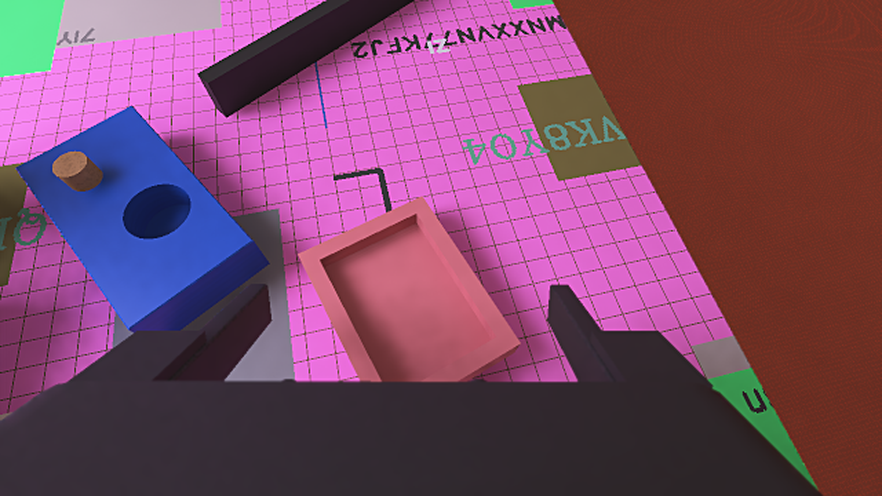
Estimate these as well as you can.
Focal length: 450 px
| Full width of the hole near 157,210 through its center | 2.6 centimeters |
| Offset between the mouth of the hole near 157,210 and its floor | 1.6 centimeters |
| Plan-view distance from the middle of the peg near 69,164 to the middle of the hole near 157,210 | 3.7 centimeters |
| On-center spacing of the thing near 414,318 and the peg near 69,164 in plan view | 14.4 centimeters |
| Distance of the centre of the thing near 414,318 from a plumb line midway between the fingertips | 1.2 centimeters |
